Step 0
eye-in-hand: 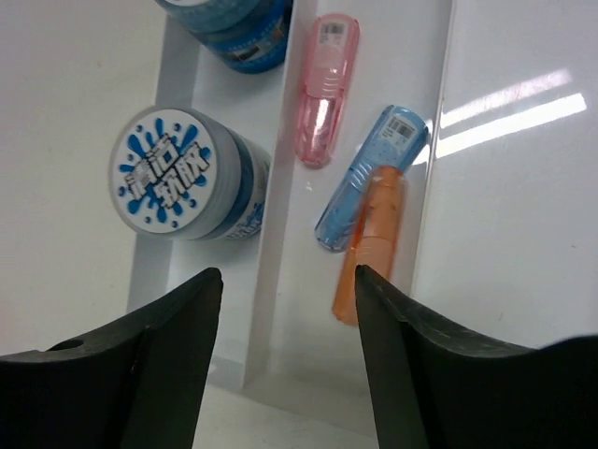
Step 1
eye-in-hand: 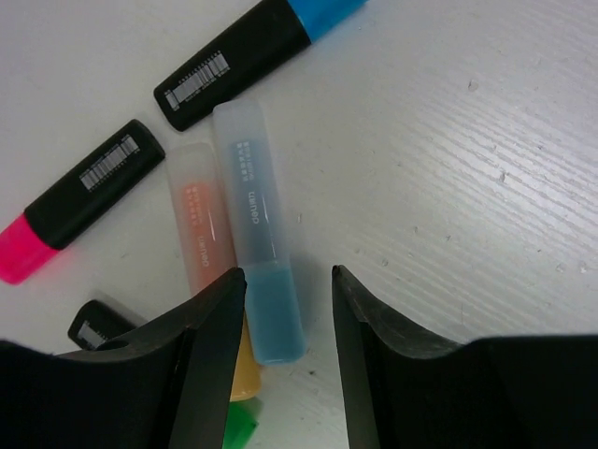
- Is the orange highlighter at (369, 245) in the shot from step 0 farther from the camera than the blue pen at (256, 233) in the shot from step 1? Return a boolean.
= True
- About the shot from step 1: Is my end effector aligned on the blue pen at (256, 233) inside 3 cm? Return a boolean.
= True
